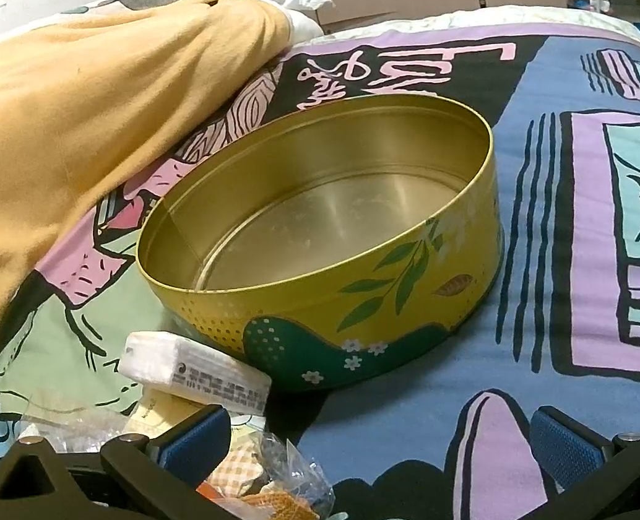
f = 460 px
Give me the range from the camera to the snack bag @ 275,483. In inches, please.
Around 7.2 inches
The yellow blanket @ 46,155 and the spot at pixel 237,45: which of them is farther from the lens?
The spot at pixel 237,45
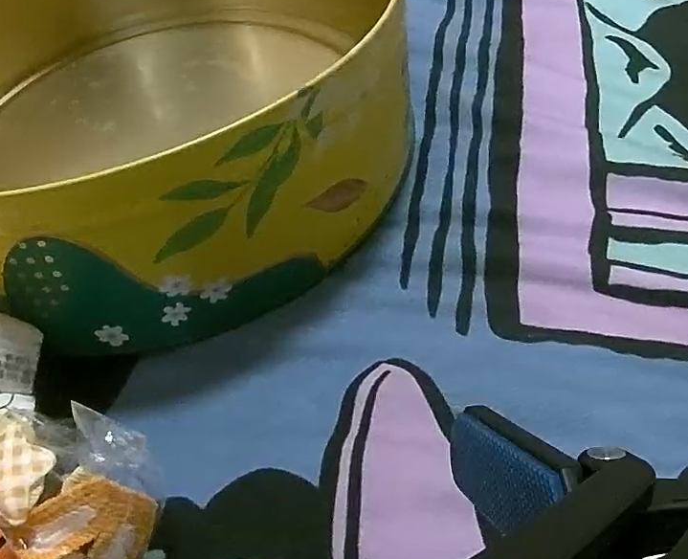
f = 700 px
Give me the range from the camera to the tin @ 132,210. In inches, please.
Around 8.5 inches
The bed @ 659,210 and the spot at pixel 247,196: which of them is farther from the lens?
The bed @ 659,210
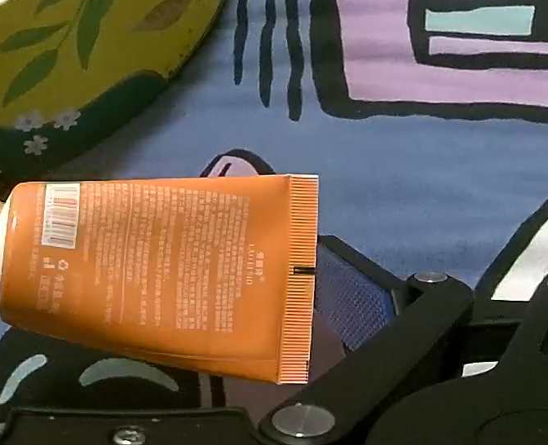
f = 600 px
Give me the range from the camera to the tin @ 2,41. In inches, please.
Around 7.1 inches
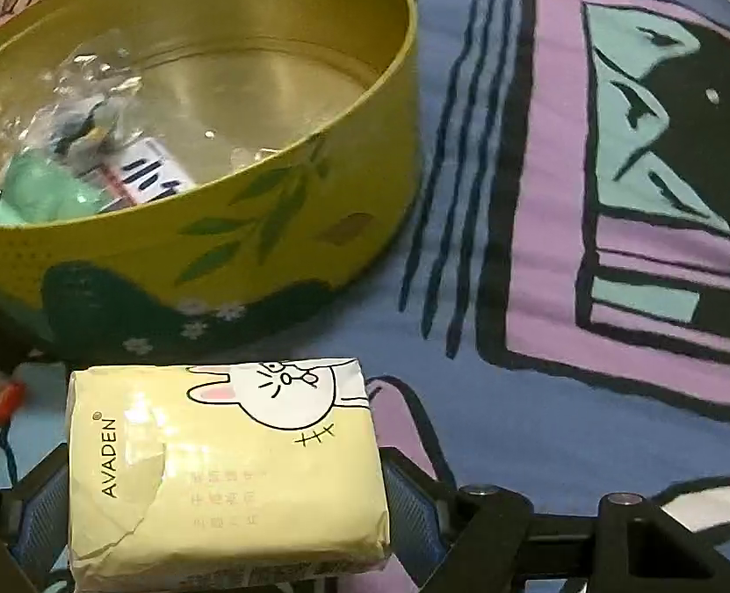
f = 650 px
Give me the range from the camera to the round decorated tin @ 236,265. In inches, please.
Around 9.5 inches
